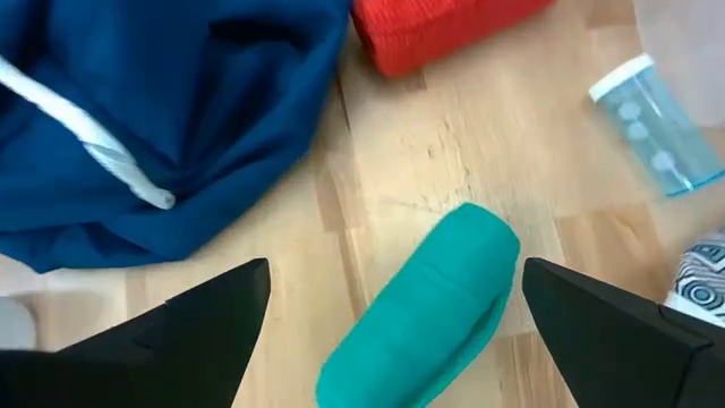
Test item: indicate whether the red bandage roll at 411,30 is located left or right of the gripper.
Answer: To grasp the red bandage roll at 411,30, the jaws have to slide right.
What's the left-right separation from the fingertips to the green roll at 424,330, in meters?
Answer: The left/right gap between the gripper fingers and the green roll at 424,330 measures 0.012 meters to the right.
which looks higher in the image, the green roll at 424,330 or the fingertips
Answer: In the image, the fingertips appear higher than the green roll at 424,330.
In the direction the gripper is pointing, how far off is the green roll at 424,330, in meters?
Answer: Looking down the gripper's axis, the fingertips are behind the green roll at 424,330 by 0.019 meters.
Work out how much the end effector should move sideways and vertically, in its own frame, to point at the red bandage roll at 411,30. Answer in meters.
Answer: To line the gripper up with the red bandage roll at 411,30 in its own frame, it should move 0.011 meters to the right and 0.075 meters up.
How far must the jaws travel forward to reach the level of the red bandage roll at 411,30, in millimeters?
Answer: To be level with the red bandage roll at 411,30, the gripper must still advance 87 millimeters.
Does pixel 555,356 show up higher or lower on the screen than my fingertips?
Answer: In the picture, pixel 555,356 appears lower than the fingertips.
